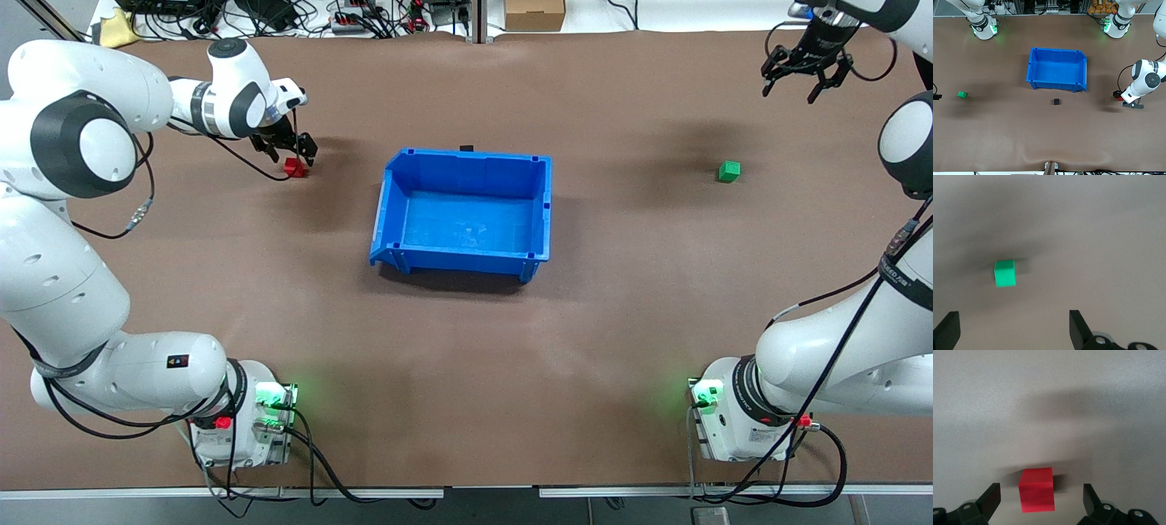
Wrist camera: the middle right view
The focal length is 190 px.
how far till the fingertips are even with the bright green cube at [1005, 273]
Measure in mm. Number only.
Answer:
171
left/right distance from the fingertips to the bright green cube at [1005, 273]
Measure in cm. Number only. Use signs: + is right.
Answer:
-2.6
